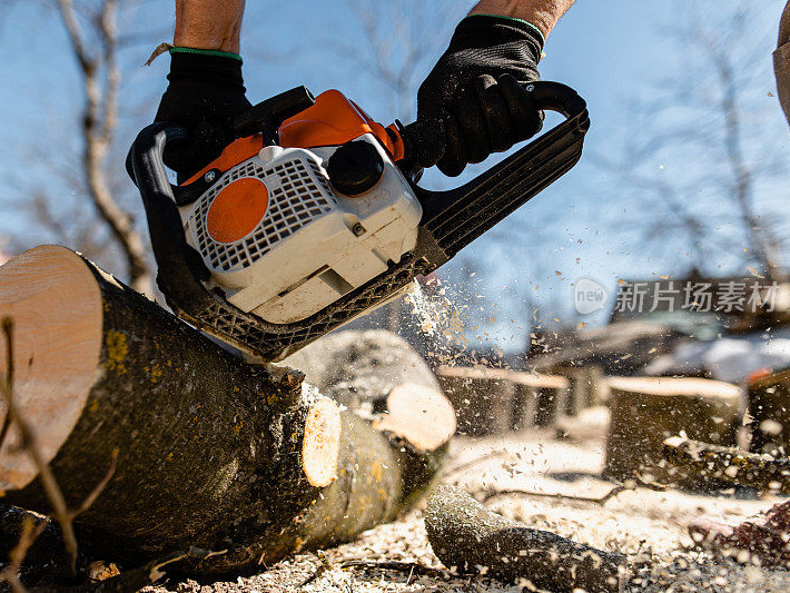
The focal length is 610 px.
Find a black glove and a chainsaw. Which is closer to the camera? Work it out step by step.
Black glove: at (479, 94), depth ≈ 54.3 cm
Chainsaw: at (321, 216), depth ≈ 47.3 cm
Comparison: 47.3 < 54.3
Closer to the camera: chainsaw
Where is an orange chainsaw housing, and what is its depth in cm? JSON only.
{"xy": [313, 132], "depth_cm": 54.6}
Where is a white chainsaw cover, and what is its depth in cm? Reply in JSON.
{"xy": [304, 234], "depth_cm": 47.2}
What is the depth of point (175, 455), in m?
0.488
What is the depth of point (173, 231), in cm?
47.8
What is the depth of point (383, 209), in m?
0.488
